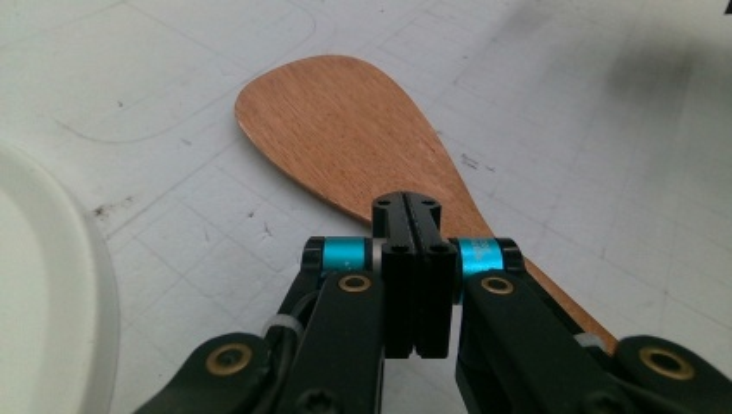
- Distance of the blade near (349, 130) from the lens? In inches, please. Use a full sentence.
- The scene depth at the blade near (349, 130) is 6.3 inches.
- i need the depth for the surface at (263, 295)
In inches, please. Use a full sentence.
- The surface at (263, 295) lies at roughly 4.8 inches from the camera.
- How far off is the blade near (349, 130) from the surface at (194, 295)? In inches, please. Use a full sentence.
- The blade near (349, 130) lies at a distance from the surface at (194, 295) of about 3.5 inches.
- Distance from the surface at (346, 40) to the surface at (263, 295)? In inches, please. Use a full sentence.
- The distance separating the surface at (263, 295) and the surface at (346, 40) is roughly 6.1 inches.
- Along the viewing direction, how far away is the surface at (151, 319)? In inches, please. Use a full sentence.
- Relative to the camera, the surface at (151, 319) sits at a depth of 4.5 inches.
- Find the distance between the surface at (111, 123) and the camera. In inches, please. Use a full sentence.
- From where the picture was taken, the surface at (111, 123) is about 6.2 inches away.
